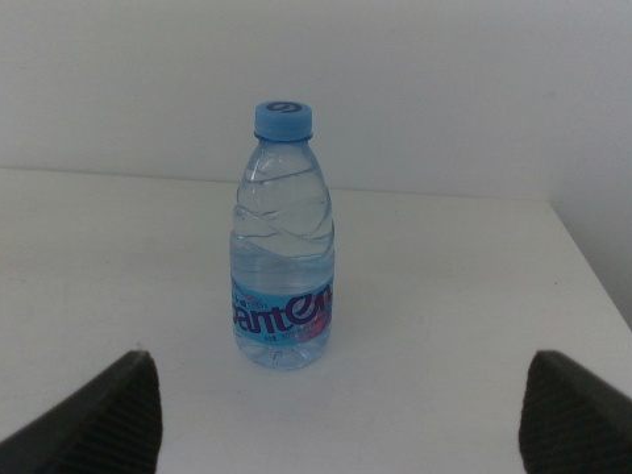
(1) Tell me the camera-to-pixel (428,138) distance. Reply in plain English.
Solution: Looks like 61.7 cm.
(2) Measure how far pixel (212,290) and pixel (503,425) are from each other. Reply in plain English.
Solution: That's roughly 23.1 cm.
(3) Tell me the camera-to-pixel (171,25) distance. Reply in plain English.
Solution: 57.5 cm, roughly.
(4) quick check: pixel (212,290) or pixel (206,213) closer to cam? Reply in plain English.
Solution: Pixel (212,290), I think.
